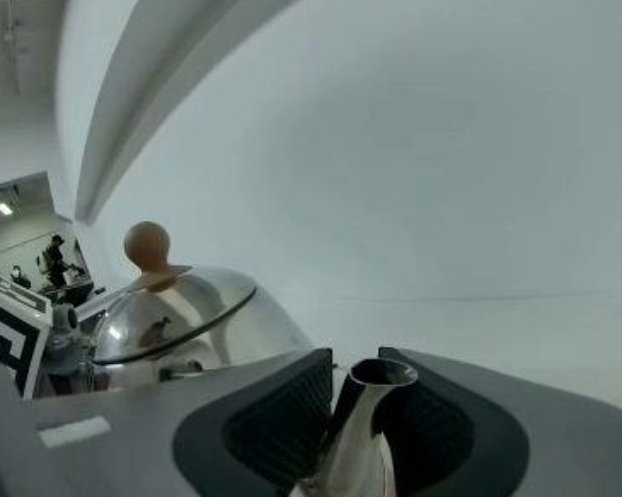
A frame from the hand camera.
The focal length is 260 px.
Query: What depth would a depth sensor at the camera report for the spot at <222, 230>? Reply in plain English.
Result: From the viewpoint of this photo, the spot at <222, 230> is 66.9 centimeters away.
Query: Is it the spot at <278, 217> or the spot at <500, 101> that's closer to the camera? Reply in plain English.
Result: Between the spot at <278, 217> and the spot at <500, 101>, the one more in the foreground is the spot at <500, 101>.
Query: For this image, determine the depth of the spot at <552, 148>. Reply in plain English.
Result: The distance from the camera to the spot at <552, 148> is 19.8 centimeters.
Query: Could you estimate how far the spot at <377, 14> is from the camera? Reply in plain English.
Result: Looking through the camera, the spot at <377, 14> is about 25.6 centimeters away.
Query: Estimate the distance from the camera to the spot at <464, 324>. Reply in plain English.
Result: The distance from the camera to the spot at <464, 324> comes out to 35.7 centimeters.
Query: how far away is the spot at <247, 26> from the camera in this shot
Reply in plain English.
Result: The camera sees the spot at <247, 26> at a depth of 38.8 centimeters.
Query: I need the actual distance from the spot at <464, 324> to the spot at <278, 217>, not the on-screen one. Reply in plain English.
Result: Measured in 3D, the distance from the spot at <464, 324> to the spot at <278, 217> is 39.1 centimeters.
